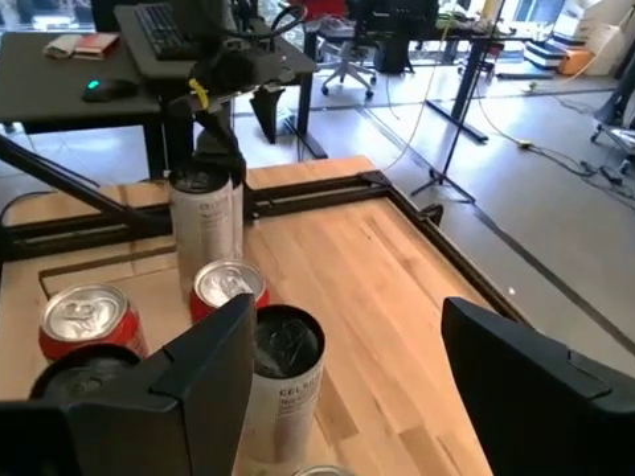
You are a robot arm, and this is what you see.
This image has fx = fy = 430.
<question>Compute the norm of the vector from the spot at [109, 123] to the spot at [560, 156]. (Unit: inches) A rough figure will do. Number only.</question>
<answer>135</answer>
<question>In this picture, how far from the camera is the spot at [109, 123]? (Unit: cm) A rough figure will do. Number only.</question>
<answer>103</answer>
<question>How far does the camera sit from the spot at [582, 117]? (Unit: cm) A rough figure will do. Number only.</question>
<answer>416</answer>
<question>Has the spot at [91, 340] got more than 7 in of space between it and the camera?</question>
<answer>Yes.</answer>
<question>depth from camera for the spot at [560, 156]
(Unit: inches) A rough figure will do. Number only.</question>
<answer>134</answer>
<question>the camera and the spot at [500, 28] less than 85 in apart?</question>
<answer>No.</answer>
